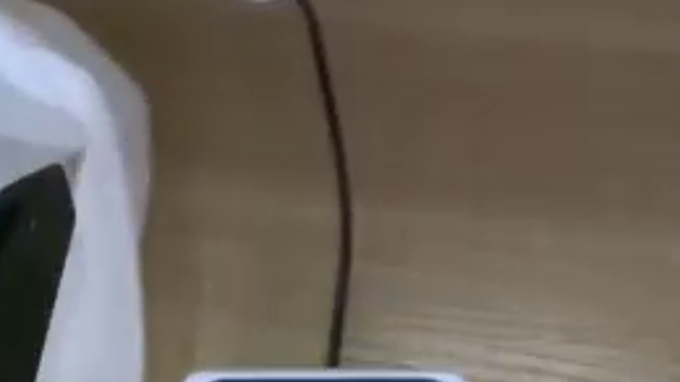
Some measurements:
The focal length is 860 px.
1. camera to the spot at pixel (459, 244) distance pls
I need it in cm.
36.1 cm
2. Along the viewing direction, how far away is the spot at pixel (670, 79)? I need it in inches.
15.7 in
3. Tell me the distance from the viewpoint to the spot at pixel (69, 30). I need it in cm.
33.9 cm
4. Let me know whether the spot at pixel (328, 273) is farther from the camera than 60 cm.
no
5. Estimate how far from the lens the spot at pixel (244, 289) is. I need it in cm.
35.1 cm
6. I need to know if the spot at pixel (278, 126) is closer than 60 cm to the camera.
yes
